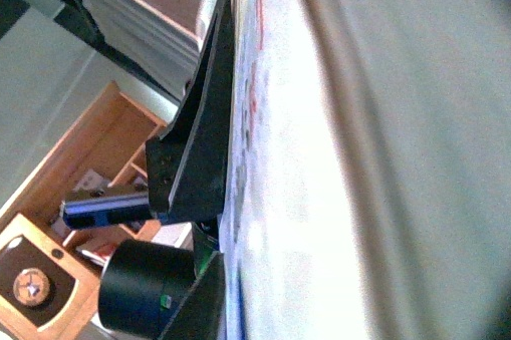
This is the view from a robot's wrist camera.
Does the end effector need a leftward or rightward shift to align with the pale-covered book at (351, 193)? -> Right
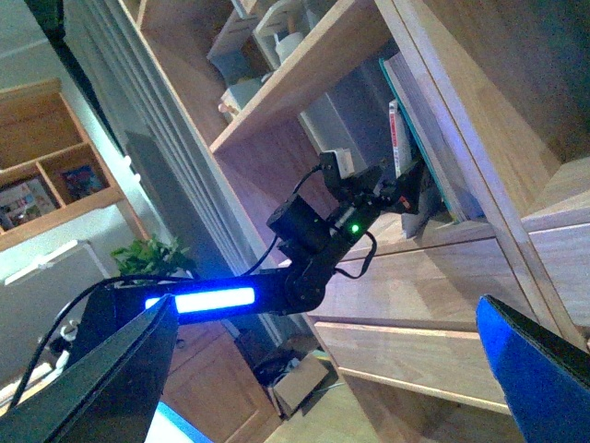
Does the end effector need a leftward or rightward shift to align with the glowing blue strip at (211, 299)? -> Left
